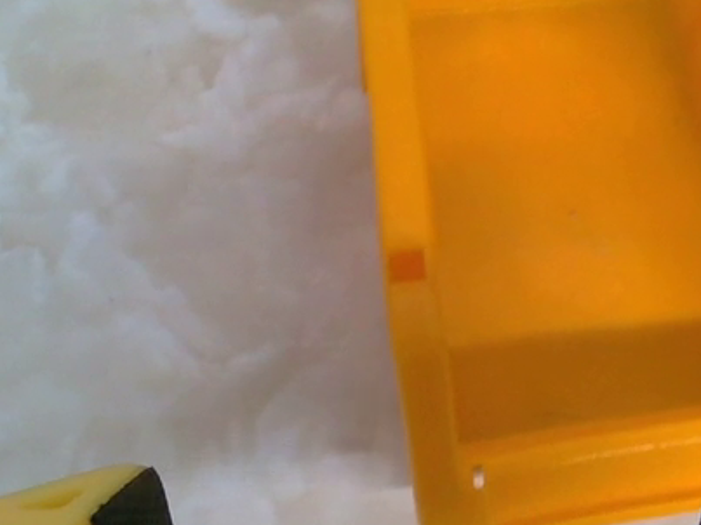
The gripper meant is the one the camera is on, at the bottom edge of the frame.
Input: Is the orange plastic bin near (687,244) to the gripper's left or to its right?
Output: From the hand's current position, the orange plastic bin near (687,244) is to the right.
Input: From the tips of the fingers, how far forward along the approach axis is the orange plastic bin near (687,244)?
Output: Projected onto the approach axis, the distance from the fingertips to the orange plastic bin near (687,244) comes to 12.3 centimeters.
